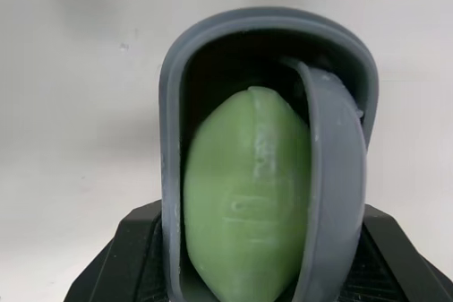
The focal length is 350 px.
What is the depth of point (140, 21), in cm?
13.4
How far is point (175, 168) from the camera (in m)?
0.07
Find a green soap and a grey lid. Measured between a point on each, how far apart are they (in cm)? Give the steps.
Green soap: pixel (248, 168), depth ≈ 6.0 cm
Grey lid: pixel (281, 49), depth ≈ 6.7 cm
Gap across the image ≈ 2.4 cm
Depth gap = 6.7 − 6.0 = 0.7 cm
Straight-line distance = √(gap across the image² + depth gap²) = √(2.4² + 0.7²) = 2.5 cm
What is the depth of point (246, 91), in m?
0.06
